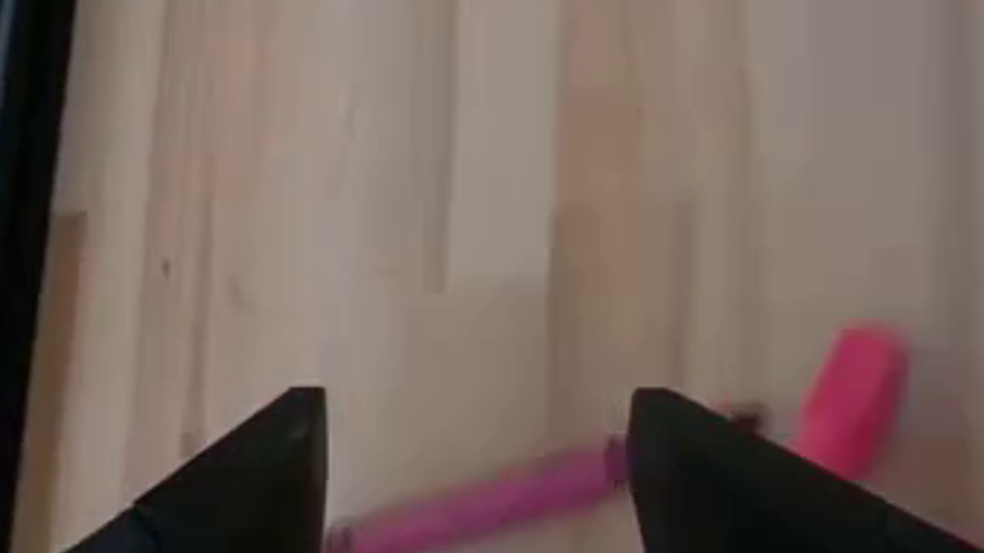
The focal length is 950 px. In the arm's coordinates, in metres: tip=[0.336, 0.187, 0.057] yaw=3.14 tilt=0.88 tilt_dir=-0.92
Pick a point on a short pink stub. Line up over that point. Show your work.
Short pink stub: pixel (848, 397)
Where the gripper would land: (683, 469)
Gap right in the image ≈ 0.027 m
Gap up in the image ≈ 0.008 m
Image right, in the arm's axes = (cos(yaw), sin(yaw)) = (cos(3.14), sin(3.14)) = (-1.000, 0.002)
Image up, in the arm's axes = (-sin(yaw), cos(yaw)) = (-0.002, -1.000)
Move = gap right × image right + gap up × image up = 0.027 × (-1.000, 0.002) + 0.008 × (-0.002, -1.000) = (-0.027, -0.008) m
New position = tip + move = (0.336, 0.187) + (-0.027, -0.008) = (0.309, 0.179) m
Distance to move = √((-0.027)² + (-0.008)²) = 0.028 m
Already lined up (within 0.02 m)? 0.028 ≥ 0.02, so no
